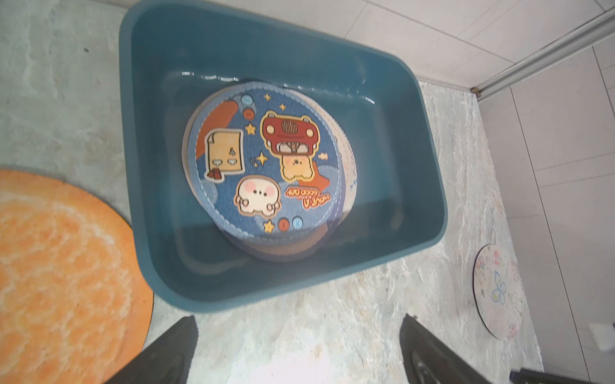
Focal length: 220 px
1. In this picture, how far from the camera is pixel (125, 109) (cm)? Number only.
15.2
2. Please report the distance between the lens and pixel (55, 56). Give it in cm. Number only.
19.4
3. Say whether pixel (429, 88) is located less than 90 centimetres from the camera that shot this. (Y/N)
Y
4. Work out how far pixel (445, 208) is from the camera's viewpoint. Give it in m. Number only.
0.284
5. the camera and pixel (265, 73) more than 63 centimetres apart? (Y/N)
N
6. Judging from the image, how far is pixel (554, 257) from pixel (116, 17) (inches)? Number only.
33.4
